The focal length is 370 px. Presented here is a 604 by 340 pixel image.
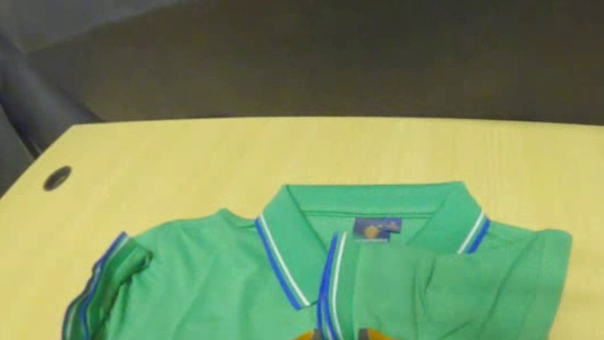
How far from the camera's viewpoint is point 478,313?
185 millimetres

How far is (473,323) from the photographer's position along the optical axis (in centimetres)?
18.1

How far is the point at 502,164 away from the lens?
11.40 inches

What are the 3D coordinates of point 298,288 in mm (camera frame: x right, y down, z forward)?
(-4, 91, 235)

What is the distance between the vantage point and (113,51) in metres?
0.41

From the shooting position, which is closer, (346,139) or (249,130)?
(346,139)

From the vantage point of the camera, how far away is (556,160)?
10.86 inches

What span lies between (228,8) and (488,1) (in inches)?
9.22

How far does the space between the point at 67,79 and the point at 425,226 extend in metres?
0.58

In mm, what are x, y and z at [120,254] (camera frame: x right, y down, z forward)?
(-150, 76, 262)

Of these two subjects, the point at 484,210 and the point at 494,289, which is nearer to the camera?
the point at 494,289

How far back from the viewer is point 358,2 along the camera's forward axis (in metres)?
0.27

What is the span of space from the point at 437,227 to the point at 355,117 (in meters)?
0.19

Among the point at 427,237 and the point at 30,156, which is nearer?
the point at 427,237

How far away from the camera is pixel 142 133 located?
489 millimetres

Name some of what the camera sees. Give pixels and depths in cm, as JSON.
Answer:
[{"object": "green polo shirt", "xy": [201, 303], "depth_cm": 24.1}]

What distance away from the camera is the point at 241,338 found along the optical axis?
21.0 cm

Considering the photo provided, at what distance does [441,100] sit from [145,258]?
0.32 metres
